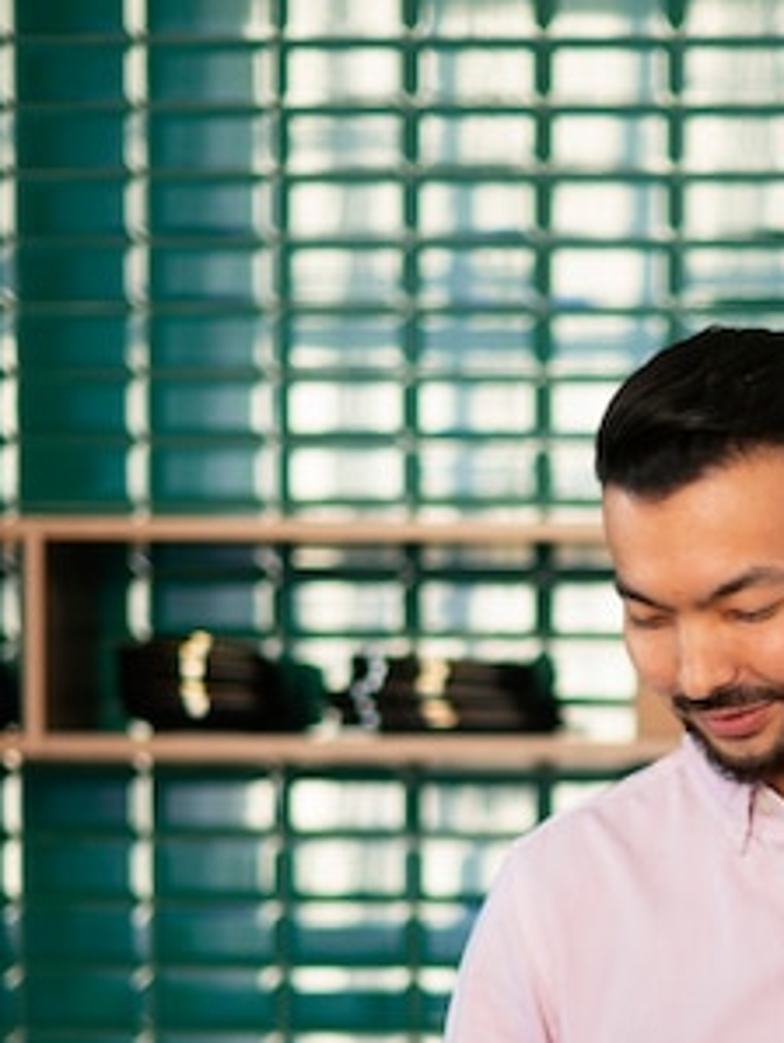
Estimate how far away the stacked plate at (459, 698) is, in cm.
397.1
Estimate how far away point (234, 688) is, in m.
4.004
